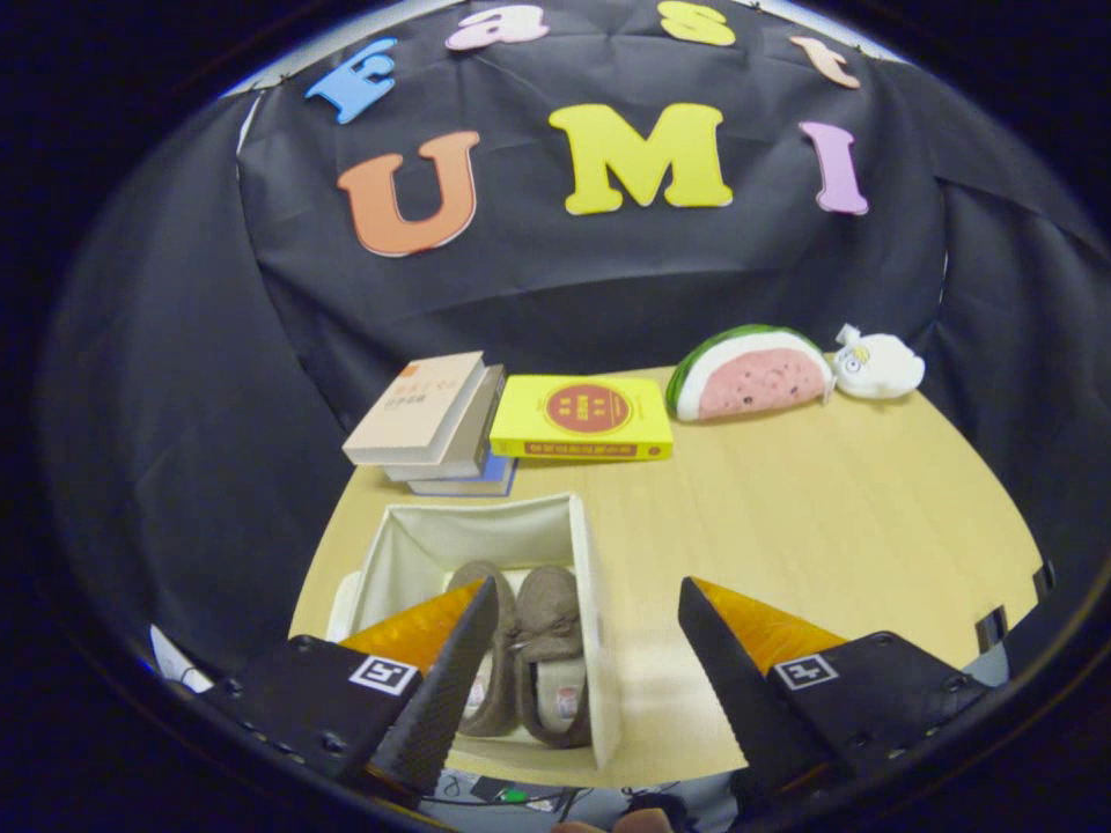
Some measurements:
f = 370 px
[request] Relative to the yellow book, is the watermelon-slice plush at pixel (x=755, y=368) on the left or the right in the image?
[reply] right
[request] Where the white fabric storage box at pixel (x=528, y=533) is the reference, is the watermelon-slice plush right or left of it in the photo?
[reply] right
[request] The yellow book stays put while the white fabric storage box at pixel (x=528, y=533) is moved to it. Is that move closer to the camera or farther from the camera?
[reply] farther
[request] Should the watermelon-slice plush go down or up in the frame in order to reach the white fabric storage box at pixel (x=528, y=533)?
[reply] down
[request] If the robot picked up the watermelon-slice plush and set it down at the white fabric storage box at pixel (x=528, y=533), would the object move farther from the camera or closer to the camera?
[reply] closer
